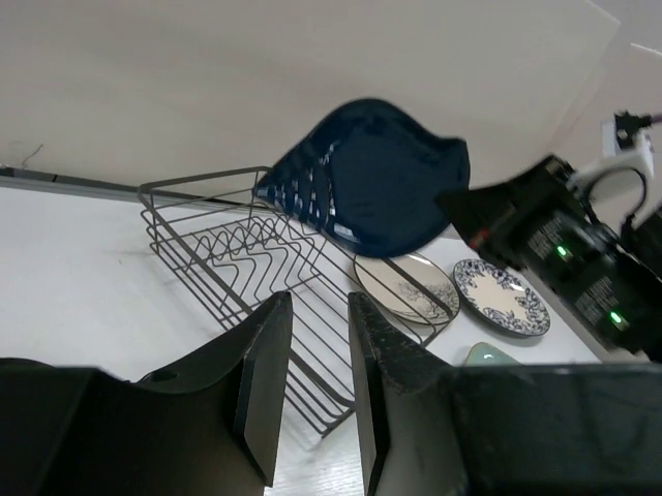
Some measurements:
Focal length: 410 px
<question>Depth ordering question: the spot at (x=58, y=354) in front of the spot at (x=557, y=20) relative to the camera? Answer yes or no.</question>
<answer>Yes.</answer>
<question>I need to know if the spot at (x=26, y=187) is closer than 30 centimeters to the camera. Answer yes or no.</question>
<answer>No.</answer>
<question>Quick one: depth of the spot at (x=19, y=137)? Use a full sentence.</question>
<answer>Along the camera's viewing axis, the spot at (x=19, y=137) is 60.8 centimeters out.</answer>
<question>I want to know how far the spot at (x=276, y=86) is from the spot at (x=54, y=164). Use a full sentence.</question>
<answer>From the spot at (x=276, y=86) to the spot at (x=54, y=164) it is 38.4 centimeters.</answer>
<question>More than 200 centimeters between the camera and the spot at (x=54, y=164)? Answer yes or no.</question>
<answer>No.</answer>
<question>The spot at (x=510, y=240) and the spot at (x=276, y=86): which one is nearer to the camera? Use a full sentence.</question>
<answer>Of the two, the spot at (x=510, y=240) and the spot at (x=276, y=86), the one nearest the camera is the spot at (x=510, y=240).</answer>
